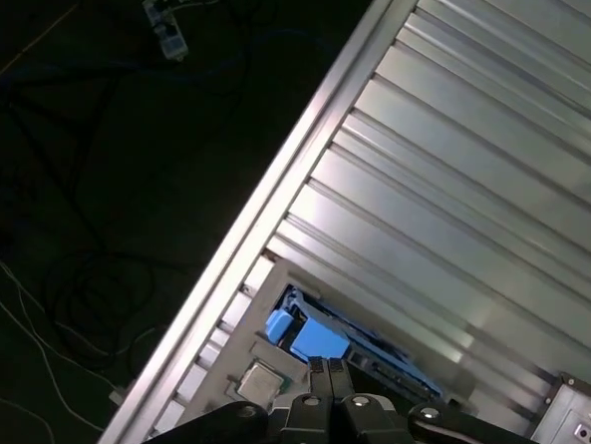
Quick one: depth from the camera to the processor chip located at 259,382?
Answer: 34.7 cm from the camera.
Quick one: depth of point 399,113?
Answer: 37.8 cm from the camera.
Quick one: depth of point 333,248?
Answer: 37.3 cm from the camera.
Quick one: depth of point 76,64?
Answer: 120.6 cm from the camera.
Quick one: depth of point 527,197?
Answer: 37.4 cm from the camera.
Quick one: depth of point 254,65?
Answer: 122.7 cm from the camera.
